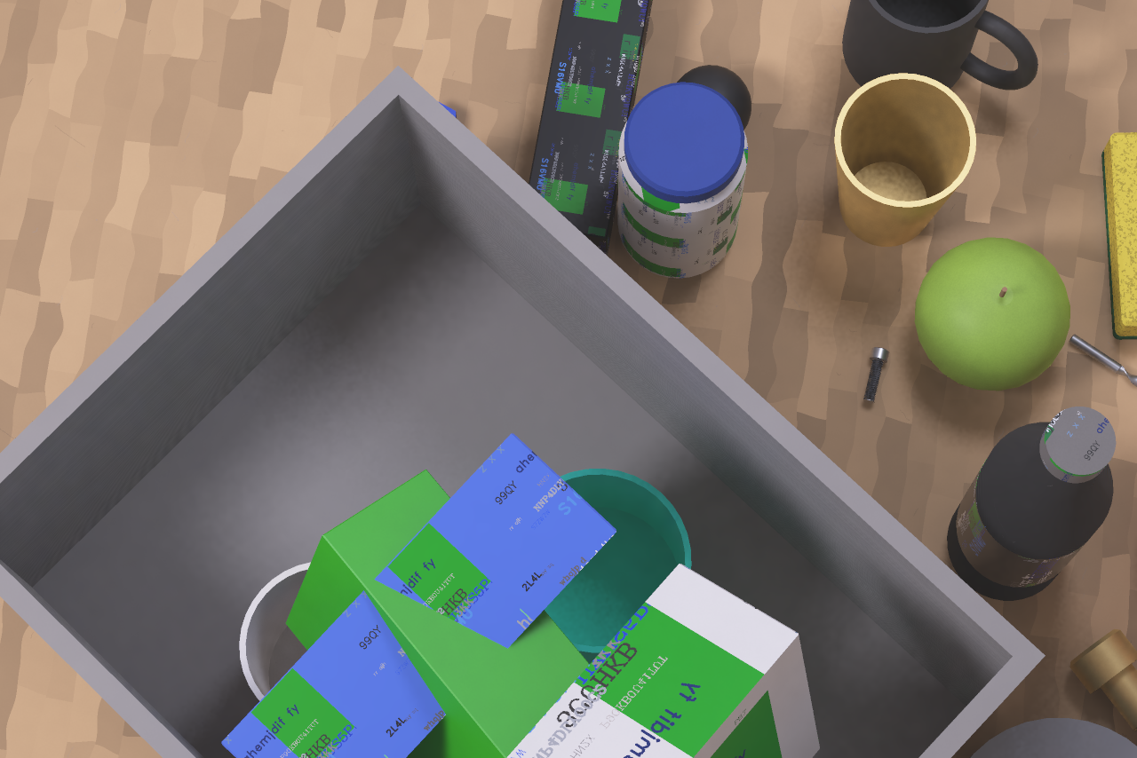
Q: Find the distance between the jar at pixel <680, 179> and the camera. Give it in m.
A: Approx. 1.34 meters
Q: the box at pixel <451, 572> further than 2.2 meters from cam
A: Nope
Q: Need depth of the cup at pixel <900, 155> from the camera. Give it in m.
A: Approx. 1.47 meters
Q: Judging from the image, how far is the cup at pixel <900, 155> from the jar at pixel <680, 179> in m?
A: Approx. 0.18 meters
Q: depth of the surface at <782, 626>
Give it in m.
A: Approx. 1.20 meters
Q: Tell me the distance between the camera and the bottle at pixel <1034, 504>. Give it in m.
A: Approx. 1.27 meters
